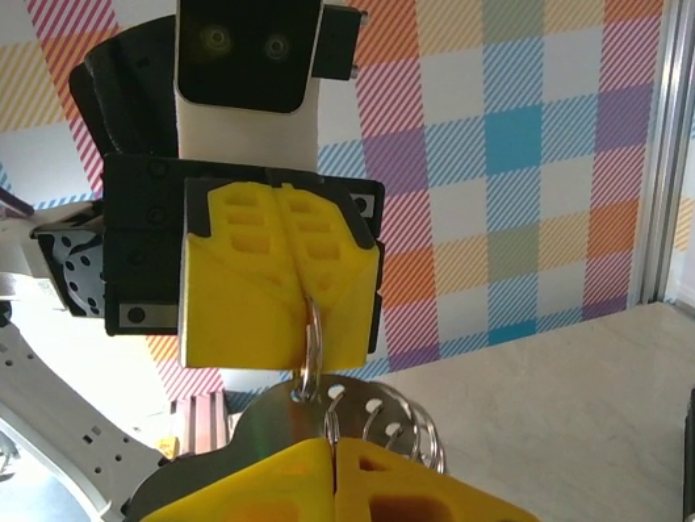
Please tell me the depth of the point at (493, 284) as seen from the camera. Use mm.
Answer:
834 mm.
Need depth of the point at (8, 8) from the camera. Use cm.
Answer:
54 cm.
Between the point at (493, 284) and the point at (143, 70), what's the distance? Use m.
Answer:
0.70 m.
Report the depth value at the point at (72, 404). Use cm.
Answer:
43 cm.
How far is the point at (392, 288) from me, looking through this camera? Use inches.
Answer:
31 in.
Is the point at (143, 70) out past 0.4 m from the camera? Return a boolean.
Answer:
False
